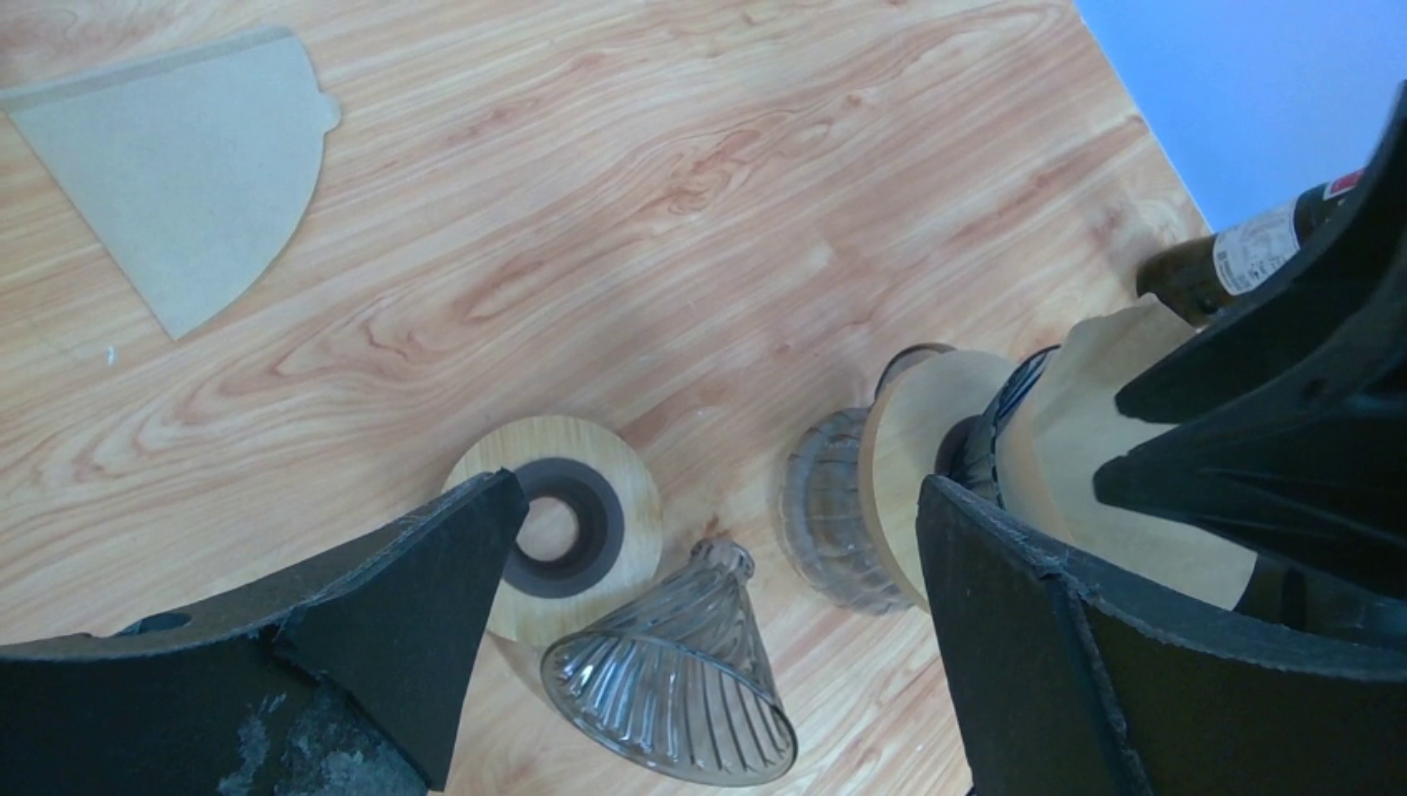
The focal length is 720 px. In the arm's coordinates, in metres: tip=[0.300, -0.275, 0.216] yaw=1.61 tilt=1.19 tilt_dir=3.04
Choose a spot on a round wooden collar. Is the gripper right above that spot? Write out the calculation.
Round wooden collar: at (939, 393)
Where the gripper would land: (556, 549)
Offset right in the picture ≈ 0.141 m
Offset up in the picture ≈ 0.064 m
Picture right, in the arm's axes = (cos(yaw), sin(yaw)) = (cos(1.61), sin(1.61)) = (-0.039, 0.999)
Picture up, in the arm's axes = (-sin(yaw), cos(yaw)) = (-0.999, -0.039)
Move = offset right × picture right + offset up × picture up = 0.141 × (-0.039, 0.999) + 0.064 × (-0.999, -0.039) = (-0.069, 0.138) m
Target = tip + move = (0.300, -0.275) + (-0.069, 0.138) = (0.231, -0.137) m
Distance to move = √((-0.069)² + 0.138²) = 0.154 m
Lined up (within 0.02 m)? 0.154 ≥ 0.02, so no
